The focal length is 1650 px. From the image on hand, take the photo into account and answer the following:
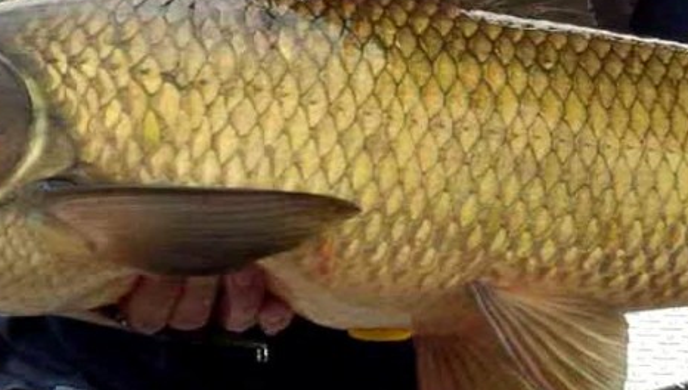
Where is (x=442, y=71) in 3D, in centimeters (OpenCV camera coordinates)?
(12, -16, 207)

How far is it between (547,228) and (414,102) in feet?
0.77

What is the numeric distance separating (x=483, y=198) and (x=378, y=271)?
0.16m

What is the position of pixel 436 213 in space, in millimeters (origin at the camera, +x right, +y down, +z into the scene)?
(113, 22, 2017)

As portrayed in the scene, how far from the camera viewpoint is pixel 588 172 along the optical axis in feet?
6.91

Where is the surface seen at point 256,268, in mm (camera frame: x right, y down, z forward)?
(-109, 91, 2054)

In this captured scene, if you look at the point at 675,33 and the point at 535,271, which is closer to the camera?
the point at 535,271

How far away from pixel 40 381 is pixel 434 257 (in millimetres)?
814

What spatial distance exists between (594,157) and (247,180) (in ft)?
1.55

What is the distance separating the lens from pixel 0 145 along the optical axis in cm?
190

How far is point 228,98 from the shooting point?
195cm

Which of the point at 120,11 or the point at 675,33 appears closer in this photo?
the point at 120,11

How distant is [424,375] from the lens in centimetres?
218

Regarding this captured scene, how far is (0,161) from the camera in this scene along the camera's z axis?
1.90 m

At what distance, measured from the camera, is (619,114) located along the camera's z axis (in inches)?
84.7

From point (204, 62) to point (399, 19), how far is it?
268mm

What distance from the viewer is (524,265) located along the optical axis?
207 centimetres

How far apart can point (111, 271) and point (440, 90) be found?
468 mm

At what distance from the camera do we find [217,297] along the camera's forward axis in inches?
85.2

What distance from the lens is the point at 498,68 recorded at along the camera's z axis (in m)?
2.10

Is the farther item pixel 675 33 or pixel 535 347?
pixel 675 33
